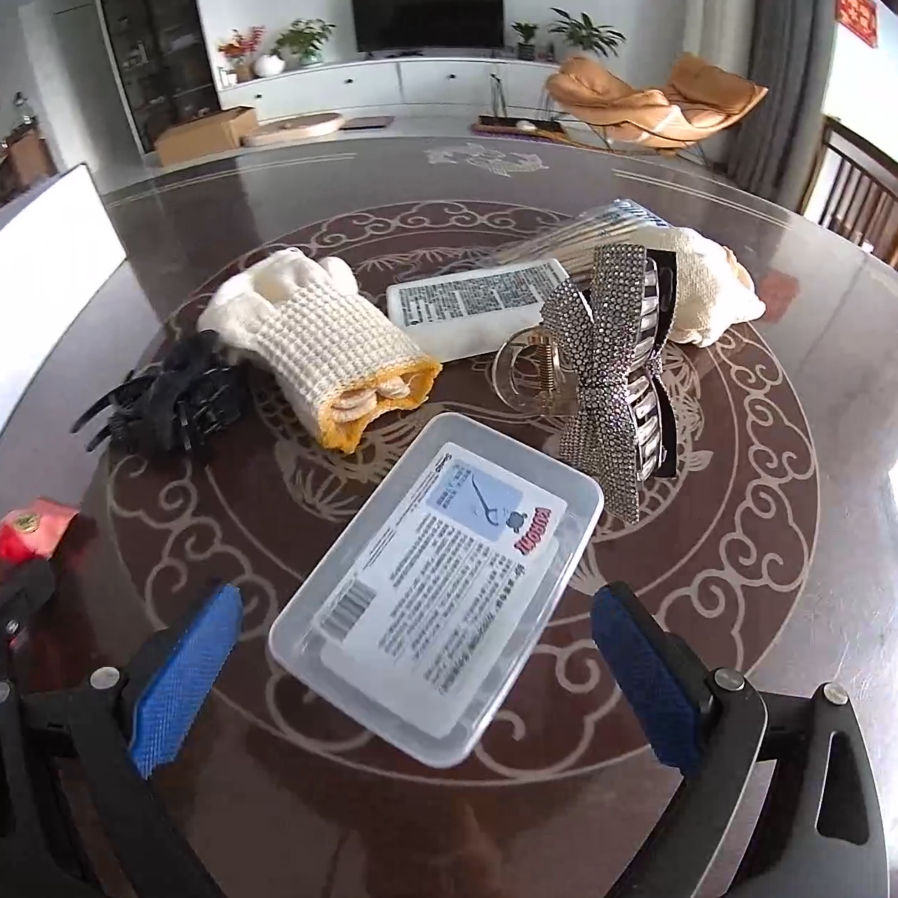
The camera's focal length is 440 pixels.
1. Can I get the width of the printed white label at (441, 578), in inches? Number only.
1.7
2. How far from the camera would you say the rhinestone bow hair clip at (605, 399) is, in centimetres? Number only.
12.5
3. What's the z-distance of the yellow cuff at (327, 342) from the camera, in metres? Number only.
0.153
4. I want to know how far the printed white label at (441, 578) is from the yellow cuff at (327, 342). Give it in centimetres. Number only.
9.3
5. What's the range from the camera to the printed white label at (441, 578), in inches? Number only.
4.2
